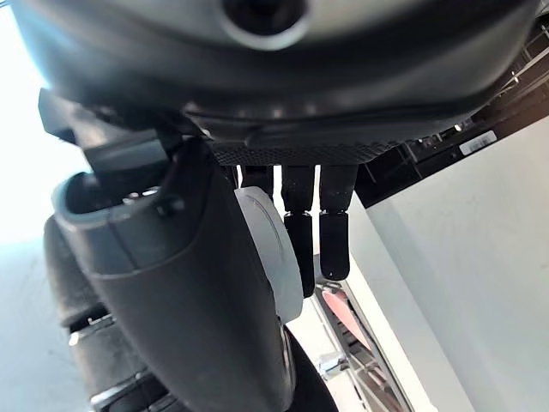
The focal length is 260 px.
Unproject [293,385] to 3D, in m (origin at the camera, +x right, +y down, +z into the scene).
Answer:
(0.008, 0.067, 0.103)

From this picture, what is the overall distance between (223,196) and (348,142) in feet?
0.106

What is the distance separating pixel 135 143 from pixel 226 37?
0.025 metres

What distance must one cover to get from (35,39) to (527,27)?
0.084m

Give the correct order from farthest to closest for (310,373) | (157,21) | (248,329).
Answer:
1. (310,373)
2. (248,329)
3. (157,21)

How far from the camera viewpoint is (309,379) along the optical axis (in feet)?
0.386

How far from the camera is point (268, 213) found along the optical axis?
0.124 meters

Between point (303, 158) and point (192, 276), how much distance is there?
6.3 centimetres

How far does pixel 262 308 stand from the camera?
0.232 ft

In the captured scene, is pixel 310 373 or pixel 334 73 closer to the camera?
pixel 334 73

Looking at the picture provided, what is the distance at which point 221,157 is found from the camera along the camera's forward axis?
0.285 ft

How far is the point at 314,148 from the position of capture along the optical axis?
8.7cm

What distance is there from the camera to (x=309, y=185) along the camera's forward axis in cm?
14.6

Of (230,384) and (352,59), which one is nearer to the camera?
(352,59)

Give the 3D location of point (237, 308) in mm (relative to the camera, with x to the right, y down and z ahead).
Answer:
(-9, 22, 62)

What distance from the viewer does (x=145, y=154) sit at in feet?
0.163

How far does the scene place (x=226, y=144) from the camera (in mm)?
61

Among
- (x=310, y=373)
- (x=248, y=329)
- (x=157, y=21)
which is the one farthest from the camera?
(x=310, y=373)

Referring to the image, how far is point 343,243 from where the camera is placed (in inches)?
6.02

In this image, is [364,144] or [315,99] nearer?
[315,99]

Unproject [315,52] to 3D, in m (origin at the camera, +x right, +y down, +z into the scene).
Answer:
(0.007, -0.027, 0.042)
